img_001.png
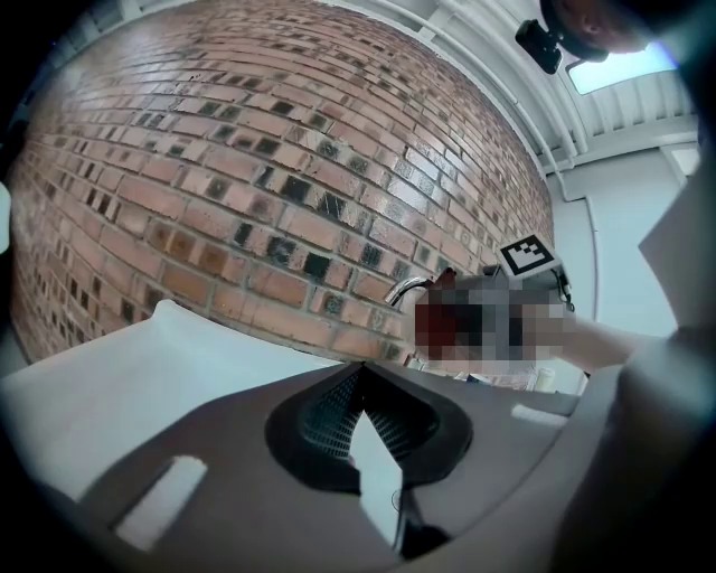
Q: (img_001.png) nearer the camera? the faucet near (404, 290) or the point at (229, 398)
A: the point at (229, 398)
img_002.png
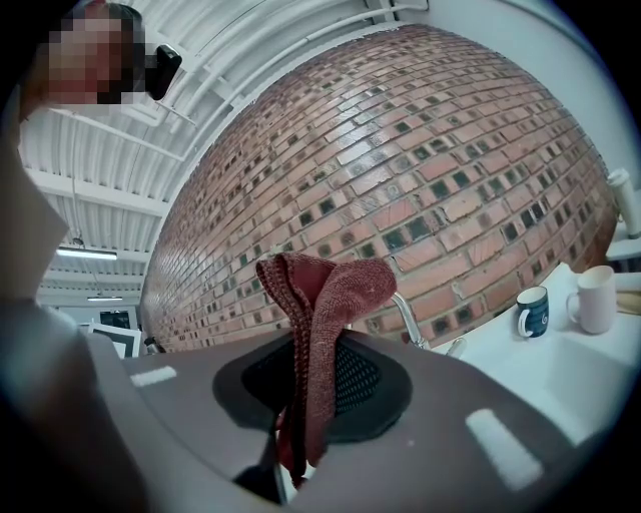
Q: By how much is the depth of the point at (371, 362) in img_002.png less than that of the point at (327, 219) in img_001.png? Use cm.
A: 25.5 cm
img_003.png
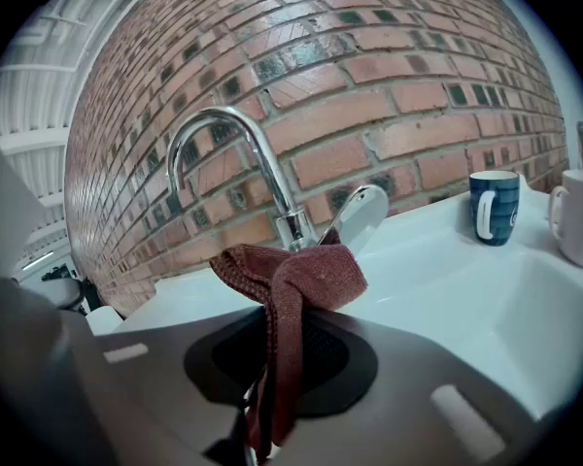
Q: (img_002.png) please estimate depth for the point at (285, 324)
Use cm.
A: approximately 47.7 cm
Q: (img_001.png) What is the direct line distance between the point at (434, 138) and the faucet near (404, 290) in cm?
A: approximately 51.1 cm
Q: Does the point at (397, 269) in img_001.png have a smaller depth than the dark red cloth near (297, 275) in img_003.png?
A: nope
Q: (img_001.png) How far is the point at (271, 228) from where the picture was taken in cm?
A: approximately 28.1 cm
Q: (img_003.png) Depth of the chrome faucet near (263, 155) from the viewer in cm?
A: approximately 14.1 cm
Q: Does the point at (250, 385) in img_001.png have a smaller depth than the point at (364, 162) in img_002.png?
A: yep
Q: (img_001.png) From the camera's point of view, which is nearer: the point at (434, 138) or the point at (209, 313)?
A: the point at (209, 313)
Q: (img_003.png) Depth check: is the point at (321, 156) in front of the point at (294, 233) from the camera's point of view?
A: nope
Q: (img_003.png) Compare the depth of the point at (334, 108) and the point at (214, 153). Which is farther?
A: the point at (214, 153)
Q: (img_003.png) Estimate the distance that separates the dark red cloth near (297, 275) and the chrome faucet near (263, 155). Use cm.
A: approximately 12.3 cm
